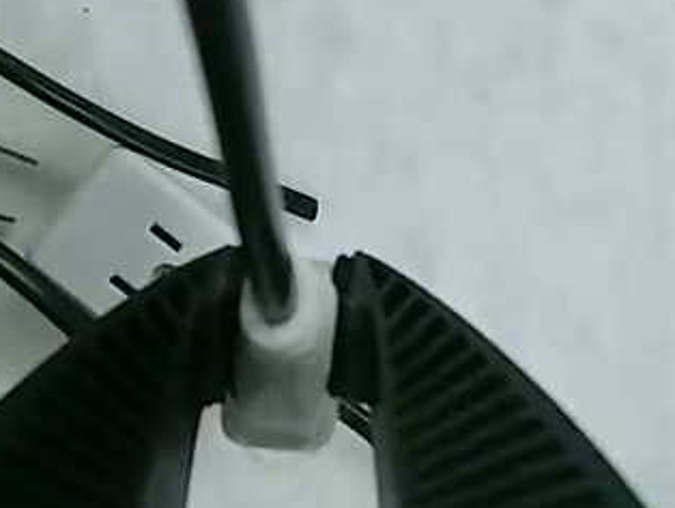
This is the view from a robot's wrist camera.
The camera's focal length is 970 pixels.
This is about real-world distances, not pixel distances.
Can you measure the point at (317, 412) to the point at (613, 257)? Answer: about 9.3 centimeters
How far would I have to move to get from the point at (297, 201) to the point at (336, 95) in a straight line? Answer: about 2.4 centimeters
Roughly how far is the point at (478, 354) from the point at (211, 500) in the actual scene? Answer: about 10.6 centimeters
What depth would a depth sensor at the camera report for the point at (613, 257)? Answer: about 20.0 centimeters
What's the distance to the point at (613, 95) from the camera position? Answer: about 19.9 centimeters
